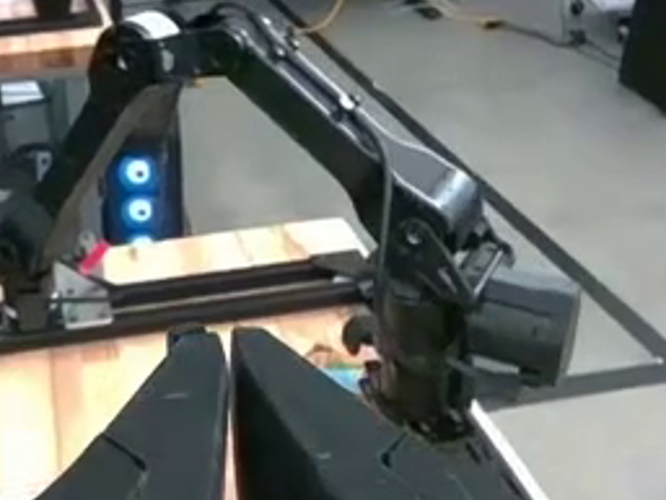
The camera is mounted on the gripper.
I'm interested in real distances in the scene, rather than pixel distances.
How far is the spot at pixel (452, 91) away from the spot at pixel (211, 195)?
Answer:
1.46 m
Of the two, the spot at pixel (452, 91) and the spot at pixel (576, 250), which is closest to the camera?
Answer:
The spot at pixel (576, 250)
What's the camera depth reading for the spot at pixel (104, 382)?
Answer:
0.83 m
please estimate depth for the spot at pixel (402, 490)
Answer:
0.07 m
